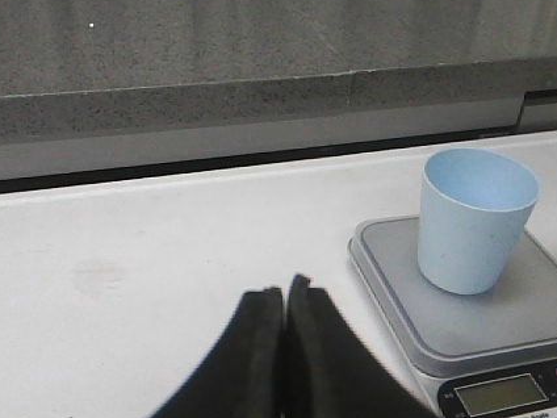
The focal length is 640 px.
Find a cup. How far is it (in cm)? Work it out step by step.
Location: (480, 195)
Edge pixels: (468, 293), (484, 149)
Size in the image = sqrt((484 - 468)**2 + (293 - 149)**2) = 145 px
True size ~ 10.0 cm
Distance from the camera = focal length * true size / size in the image = 640 * 10.0 / 145 = 44.1 cm
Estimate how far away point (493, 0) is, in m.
0.824
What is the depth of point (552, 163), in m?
0.676
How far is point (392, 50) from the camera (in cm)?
66.2
